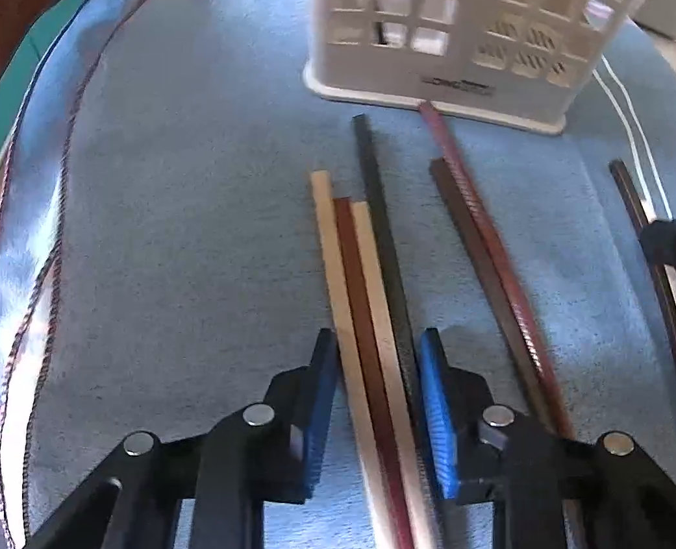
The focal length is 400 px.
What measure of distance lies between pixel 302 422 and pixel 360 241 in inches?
3.23

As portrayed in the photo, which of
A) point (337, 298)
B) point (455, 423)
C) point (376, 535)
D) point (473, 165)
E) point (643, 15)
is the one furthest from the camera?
point (643, 15)

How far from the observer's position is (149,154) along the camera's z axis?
15.5 cm

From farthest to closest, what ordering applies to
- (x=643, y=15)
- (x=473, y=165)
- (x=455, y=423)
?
1. (x=643, y=15)
2. (x=473, y=165)
3. (x=455, y=423)

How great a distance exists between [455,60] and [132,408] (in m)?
0.187

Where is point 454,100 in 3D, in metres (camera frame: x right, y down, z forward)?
(0.055, -0.083, 0.173)

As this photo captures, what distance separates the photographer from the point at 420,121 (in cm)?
17.5

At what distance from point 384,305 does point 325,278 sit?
23 mm

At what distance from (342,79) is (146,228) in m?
0.110

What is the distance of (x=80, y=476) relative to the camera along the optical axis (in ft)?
0.350

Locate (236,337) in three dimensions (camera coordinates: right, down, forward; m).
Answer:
(-0.035, 0.022, 0.133)

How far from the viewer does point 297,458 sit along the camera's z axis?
7.4 centimetres

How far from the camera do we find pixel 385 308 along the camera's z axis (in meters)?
0.139

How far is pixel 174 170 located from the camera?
0.154 m

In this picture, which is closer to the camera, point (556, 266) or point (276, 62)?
point (556, 266)

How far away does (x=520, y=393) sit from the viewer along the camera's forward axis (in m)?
0.128

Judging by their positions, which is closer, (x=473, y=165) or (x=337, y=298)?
(x=337, y=298)

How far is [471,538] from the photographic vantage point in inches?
4.27

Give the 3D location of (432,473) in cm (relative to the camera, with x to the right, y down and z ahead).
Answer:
(2.9, 6.6, 11.8)

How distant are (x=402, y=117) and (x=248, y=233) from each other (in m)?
0.091

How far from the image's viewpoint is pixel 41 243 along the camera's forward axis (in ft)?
0.448

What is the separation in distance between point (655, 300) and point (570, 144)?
0.298 feet

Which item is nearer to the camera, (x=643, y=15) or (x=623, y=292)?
(x=623, y=292)
